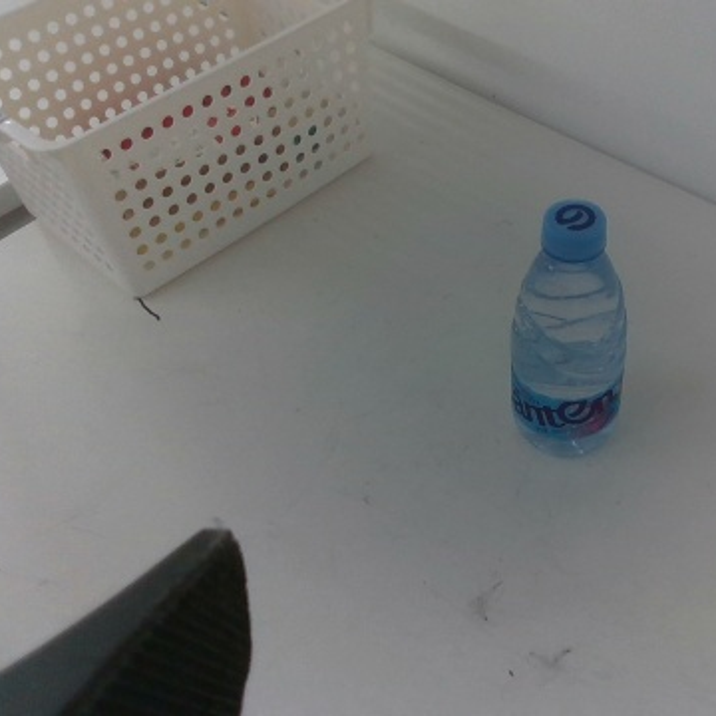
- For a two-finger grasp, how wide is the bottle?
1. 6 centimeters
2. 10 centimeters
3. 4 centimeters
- 1
